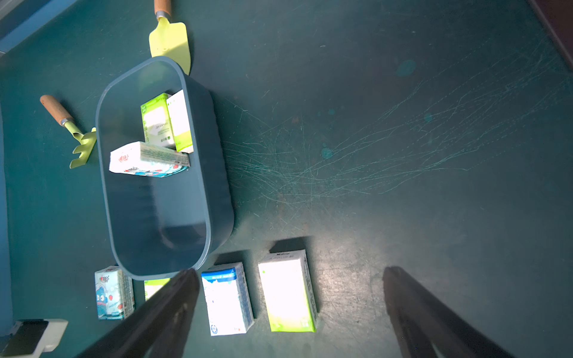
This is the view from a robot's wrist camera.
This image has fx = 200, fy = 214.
Does the yellow-green toy trowel at [168, 38] appear on the left or right relative to the tool tip? left
Tell me how much farther the gripper must advance to line up with the yellow-green toy trowel at [168, 38]. (Unit: cm) Number only. 29.6
Does the hand have to go higher or lower in its camera image to point at the yellow-green toy trowel at [168, 38]? up
